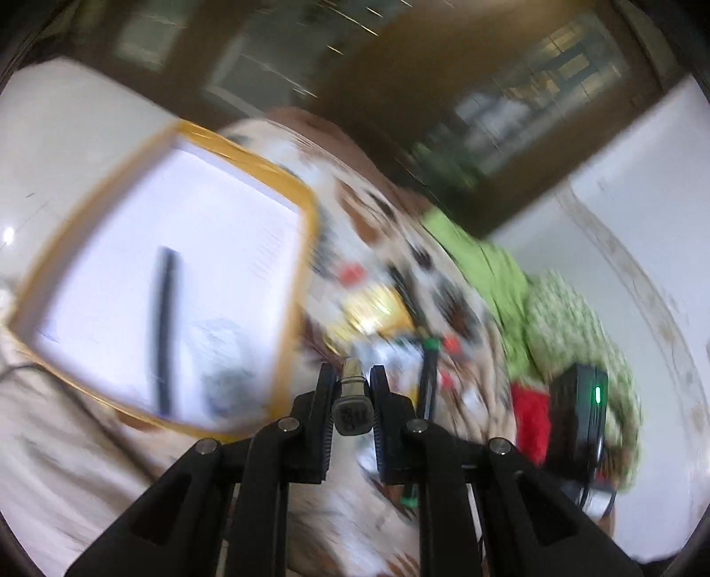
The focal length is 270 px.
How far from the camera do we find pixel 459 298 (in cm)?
54.6

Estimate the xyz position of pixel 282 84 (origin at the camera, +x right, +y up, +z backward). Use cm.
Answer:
(-28.3, 86.0, -81.6)

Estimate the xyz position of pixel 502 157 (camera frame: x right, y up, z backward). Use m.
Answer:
(0.625, 0.595, -0.910)

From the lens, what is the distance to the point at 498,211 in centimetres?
108.4

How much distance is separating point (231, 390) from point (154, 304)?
10.2 centimetres

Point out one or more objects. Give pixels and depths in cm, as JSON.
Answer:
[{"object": "red cloth", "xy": [528, 417], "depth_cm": 42.6}, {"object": "black pen", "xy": [164, 320], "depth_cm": 18.9}, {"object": "yellow-rimmed white tray", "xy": [251, 281], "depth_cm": 27.0}]

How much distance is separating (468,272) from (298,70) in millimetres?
968

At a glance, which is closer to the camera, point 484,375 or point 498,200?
point 484,375

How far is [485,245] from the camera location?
704mm

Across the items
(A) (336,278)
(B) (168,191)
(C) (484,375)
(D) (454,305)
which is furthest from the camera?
(D) (454,305)

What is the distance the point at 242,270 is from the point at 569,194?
1.31 m

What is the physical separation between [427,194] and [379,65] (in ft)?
1.95

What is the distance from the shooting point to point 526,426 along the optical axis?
0.41 meters

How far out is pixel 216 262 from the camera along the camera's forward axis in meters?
0.25

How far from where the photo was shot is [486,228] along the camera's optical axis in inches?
45.70

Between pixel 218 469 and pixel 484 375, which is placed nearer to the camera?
pixel 218 469

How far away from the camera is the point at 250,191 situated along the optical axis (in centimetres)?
32.7

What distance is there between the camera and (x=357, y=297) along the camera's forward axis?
0.34m
